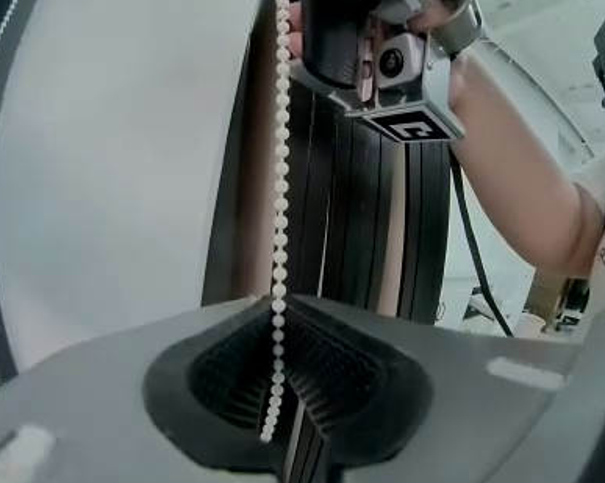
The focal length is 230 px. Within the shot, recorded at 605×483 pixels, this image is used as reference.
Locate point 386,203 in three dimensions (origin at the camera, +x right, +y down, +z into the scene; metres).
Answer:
(0.156, -0.065, 0.425)

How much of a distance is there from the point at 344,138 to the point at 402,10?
261 millimetres

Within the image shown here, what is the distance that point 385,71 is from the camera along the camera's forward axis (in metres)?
0.123

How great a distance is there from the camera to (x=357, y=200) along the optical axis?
40.2cm

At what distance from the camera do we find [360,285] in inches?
17.94

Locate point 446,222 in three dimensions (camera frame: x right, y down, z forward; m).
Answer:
(0.312, -0.029, 0.486)

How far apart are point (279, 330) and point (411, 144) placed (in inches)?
17.13

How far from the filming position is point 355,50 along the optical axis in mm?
126

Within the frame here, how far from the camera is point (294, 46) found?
4.53 inches

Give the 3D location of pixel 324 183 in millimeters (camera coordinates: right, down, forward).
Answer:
(34, -86, 348)

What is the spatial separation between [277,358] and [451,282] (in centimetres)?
136.4

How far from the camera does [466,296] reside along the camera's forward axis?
1.306 m

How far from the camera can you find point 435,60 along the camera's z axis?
0.112 metres

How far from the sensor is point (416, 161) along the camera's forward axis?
42.3 centimetres

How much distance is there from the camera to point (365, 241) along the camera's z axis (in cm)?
43.2
